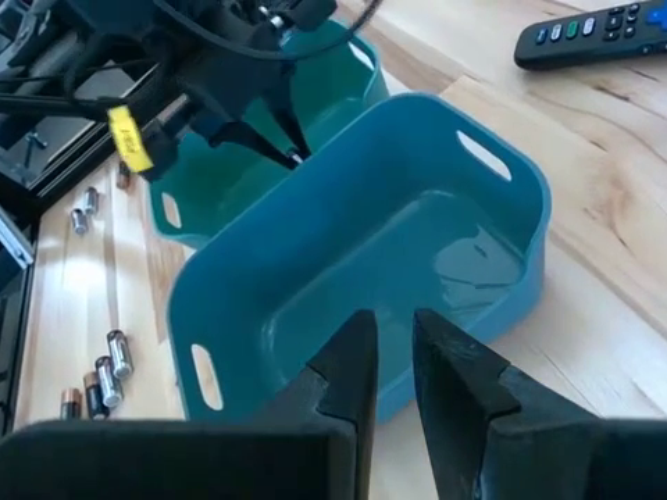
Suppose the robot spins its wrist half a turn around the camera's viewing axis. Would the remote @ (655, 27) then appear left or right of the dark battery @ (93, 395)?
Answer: Left.
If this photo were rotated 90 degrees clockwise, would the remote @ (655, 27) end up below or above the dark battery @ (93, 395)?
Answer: Below.
